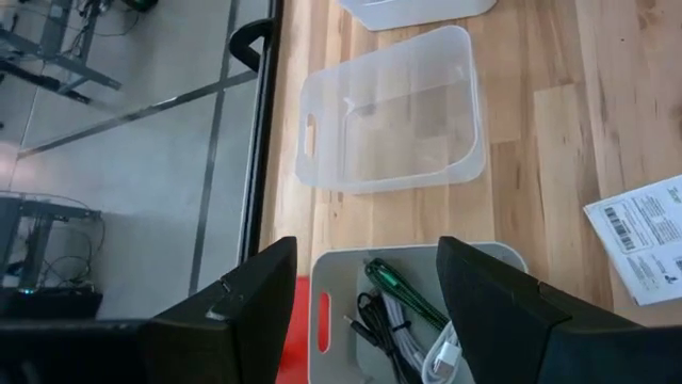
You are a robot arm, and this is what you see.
<question>If we only count the gripper's forward direction, how far is the green pen seen at column 407, row 296 from the fingertips? Give it in inches. Reply in plain English.</question>
<answer>The fingertips would draw level with the green pen seen at column 407, row 296 after a forward move of 7.6 inches.</answer>
<question>What side-to-side motion aligns the claw with the green pen seen at column 407, row 296? Give it in inches. Reply in plain English.</question>
<answer>The arm's lateral step to align the jaws with the green pen seen at column 407, row 296 is 2.1 inches right.</answer>
